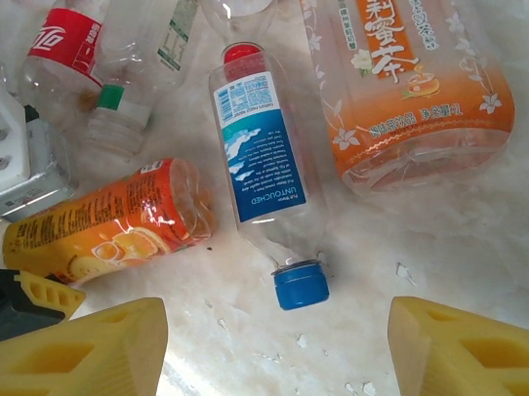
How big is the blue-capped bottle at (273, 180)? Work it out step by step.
Actual span ≈ 17.8 cm
Endpoints: (246, 43), (299, 306)
Apparent span = sqrt((299 - 246)^2 + (306 - 43)^2) = 268 px
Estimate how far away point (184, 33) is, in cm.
31.4
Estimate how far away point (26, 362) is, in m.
0.065
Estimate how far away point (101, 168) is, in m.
0.323
